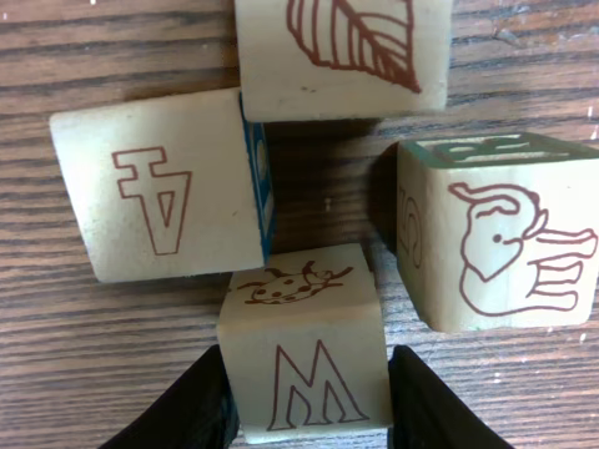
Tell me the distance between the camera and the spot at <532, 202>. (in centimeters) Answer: 6.4
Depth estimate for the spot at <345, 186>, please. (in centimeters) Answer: 9.5
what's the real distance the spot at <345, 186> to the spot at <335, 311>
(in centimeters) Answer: 3.2
